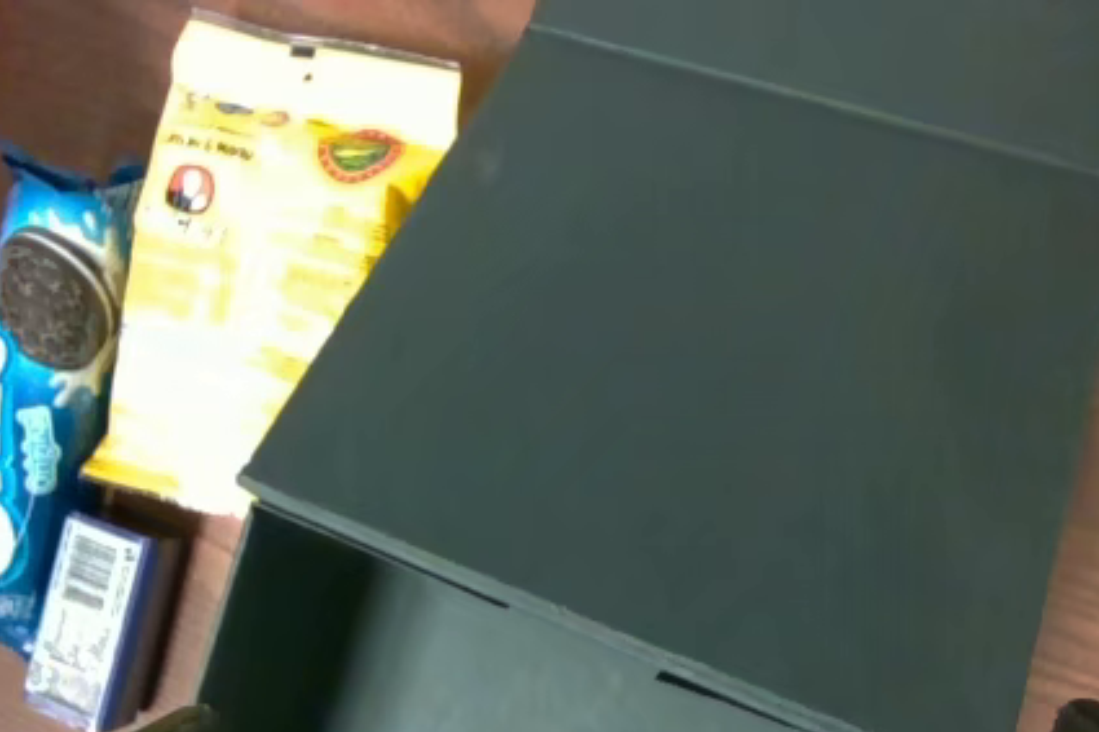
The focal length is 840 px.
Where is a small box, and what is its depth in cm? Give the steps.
Location: (112, 565)
Edges: (76, 724), (125, 531)
Size in pixels = sqrt((125 - 76)**2 + (724 - 531)**2) = 199 px
Real size ~ 7.5 cm
Depth = focal length * real size / size in pixels = 840 * 7.5 / 199 = 31.7 cm
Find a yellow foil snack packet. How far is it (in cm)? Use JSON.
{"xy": [309, 120], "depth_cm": 27.9}
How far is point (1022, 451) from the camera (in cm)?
21.5
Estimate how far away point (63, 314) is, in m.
0.292
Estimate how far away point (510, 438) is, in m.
0.220
